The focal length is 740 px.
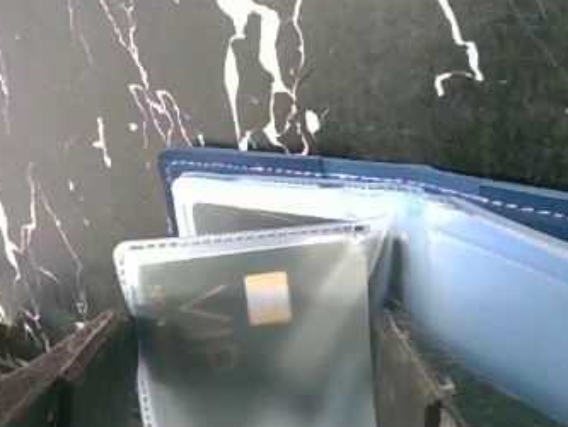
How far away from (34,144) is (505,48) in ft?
0.617

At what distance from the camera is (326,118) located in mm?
159

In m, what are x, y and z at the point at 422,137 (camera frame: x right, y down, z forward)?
(0.027, -0.015, 0.143)

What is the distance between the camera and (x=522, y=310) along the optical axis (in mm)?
122

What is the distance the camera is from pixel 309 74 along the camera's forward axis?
0.160m

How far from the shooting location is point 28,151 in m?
0.271

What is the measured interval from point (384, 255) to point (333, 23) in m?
0.048

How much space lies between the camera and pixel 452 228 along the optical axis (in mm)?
131

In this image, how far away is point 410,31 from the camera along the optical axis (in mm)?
138

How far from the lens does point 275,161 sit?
17.1 cm

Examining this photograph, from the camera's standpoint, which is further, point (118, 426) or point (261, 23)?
point (261, 23)

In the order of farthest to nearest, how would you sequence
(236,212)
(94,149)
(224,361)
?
(94,149)
(236,212)
(224,361)

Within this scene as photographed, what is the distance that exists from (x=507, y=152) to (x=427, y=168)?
1.7 centimetres

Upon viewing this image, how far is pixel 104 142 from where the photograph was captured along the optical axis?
0.229 metres

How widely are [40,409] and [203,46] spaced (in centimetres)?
11.2

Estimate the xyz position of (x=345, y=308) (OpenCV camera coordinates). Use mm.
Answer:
(12, 19, 146)

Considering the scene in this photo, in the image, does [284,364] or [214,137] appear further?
[214,137]

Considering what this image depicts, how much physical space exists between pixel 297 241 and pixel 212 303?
0.069ft

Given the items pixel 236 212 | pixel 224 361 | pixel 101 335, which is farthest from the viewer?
pixel 236 212

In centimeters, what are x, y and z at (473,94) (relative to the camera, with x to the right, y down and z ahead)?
(3.4, -2.1, 13.2)

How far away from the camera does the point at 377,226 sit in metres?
0.143

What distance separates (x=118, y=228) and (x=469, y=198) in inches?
5.40

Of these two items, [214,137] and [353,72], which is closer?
[353,72]
